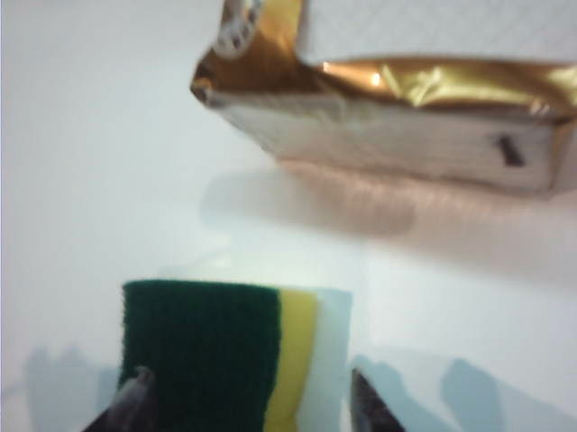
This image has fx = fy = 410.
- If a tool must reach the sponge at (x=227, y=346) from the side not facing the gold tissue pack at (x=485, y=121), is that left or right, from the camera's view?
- left
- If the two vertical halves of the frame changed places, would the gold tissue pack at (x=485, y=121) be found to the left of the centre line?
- yes
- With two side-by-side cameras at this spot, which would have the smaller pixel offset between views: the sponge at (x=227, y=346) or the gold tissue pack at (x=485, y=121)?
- the sponge
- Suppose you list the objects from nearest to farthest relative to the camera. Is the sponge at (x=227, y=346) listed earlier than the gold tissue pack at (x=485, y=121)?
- no
